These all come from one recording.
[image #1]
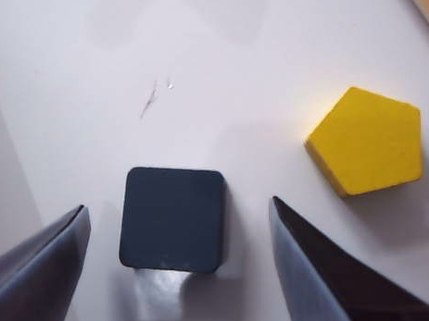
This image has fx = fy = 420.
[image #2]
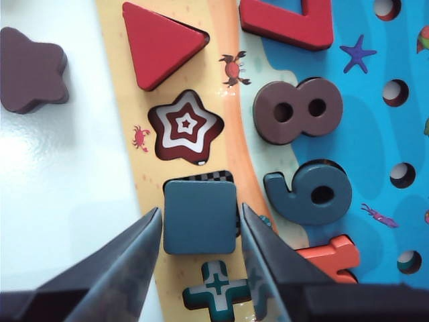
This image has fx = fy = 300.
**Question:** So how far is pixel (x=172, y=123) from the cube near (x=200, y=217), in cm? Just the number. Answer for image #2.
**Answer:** 5.3

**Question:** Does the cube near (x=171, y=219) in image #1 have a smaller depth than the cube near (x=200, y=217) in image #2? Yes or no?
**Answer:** No.

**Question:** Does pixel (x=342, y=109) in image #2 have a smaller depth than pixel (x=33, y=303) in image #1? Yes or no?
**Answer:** No.

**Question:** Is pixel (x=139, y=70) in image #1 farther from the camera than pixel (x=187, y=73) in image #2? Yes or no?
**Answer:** Yes.

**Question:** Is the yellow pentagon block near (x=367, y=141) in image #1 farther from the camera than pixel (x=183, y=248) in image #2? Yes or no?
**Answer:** Yes.

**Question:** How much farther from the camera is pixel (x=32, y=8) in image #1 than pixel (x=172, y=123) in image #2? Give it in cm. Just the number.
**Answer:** 2.7

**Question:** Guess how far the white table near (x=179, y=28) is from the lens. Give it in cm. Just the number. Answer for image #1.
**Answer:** 16.8

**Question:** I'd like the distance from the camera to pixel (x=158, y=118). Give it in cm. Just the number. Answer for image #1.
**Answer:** 16.4

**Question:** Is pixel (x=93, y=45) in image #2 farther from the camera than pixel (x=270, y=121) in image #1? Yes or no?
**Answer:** No.

